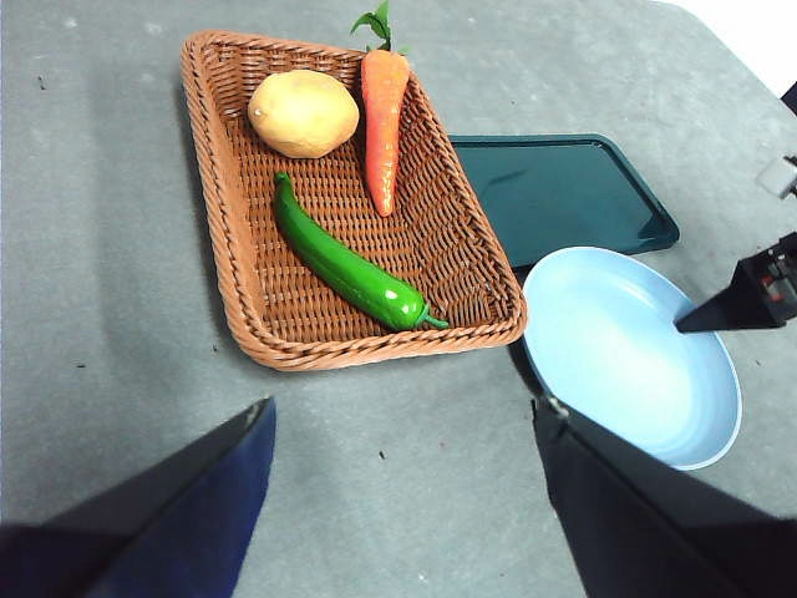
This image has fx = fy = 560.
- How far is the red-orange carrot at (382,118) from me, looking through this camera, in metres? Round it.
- Its depth is about 0.45 metres.
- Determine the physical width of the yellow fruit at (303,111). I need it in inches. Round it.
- Just about 3 inches.
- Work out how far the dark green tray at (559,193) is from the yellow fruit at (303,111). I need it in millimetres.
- Around 275 millimetres.
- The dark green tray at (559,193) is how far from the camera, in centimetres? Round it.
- The dark green tray at (559,193) sits about 56 centimetres away.
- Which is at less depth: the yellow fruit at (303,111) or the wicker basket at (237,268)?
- The wicker basket is closest.
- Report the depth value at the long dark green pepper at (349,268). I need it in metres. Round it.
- 0.37 metres.
